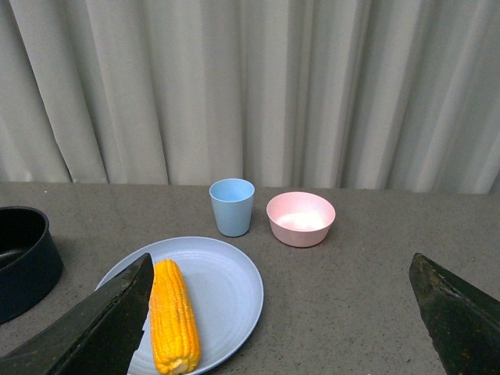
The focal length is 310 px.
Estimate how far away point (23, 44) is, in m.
0.575
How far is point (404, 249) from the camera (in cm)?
52.7
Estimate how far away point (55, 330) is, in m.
0.066
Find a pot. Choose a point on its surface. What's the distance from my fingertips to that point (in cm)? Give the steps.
Where the fingertips would meet: pixel (274, 261), depth ≈ 10.0 cm
Pot: pixel (30, 273), depth ≈ 40.7 cm
Ahead = object depth - fingertip depth = 40.7 - 10.0 = 30.7 cm
Right of the fingertips ≈ -29.8 cm
Down from the fingertips ≈ 8.6 cm
Total distance = √(ahead² + right² + down²) = √(30.7² + (-29.8)² + 8.6²) = 43.6 cm
